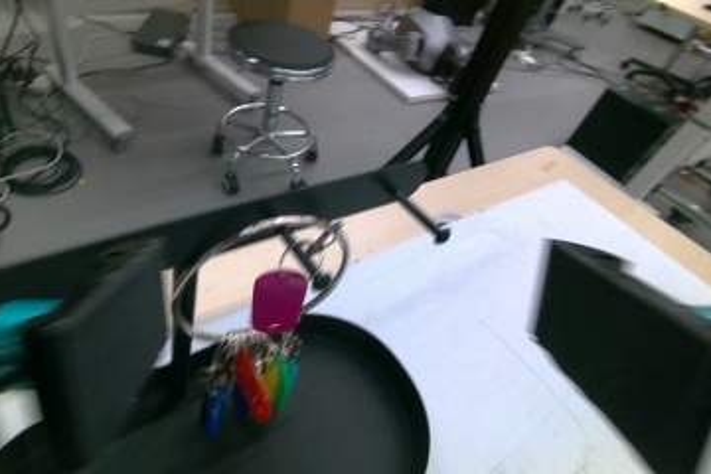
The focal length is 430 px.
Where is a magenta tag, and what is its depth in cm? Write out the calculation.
Position in the image: (281, 289)
Edges: (254, 296), (300, 306)
Size in pixels = √((300 − 254)² + (306 − 296)²) = 47 px
Actual size ≈ 1.9 cm
Distance = focal length × actual size / size in pixels = 430 × 1.9 / 47 = 17.4 cm
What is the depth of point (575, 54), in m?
3.064
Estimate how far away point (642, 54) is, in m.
3.384
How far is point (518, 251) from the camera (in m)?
0.490
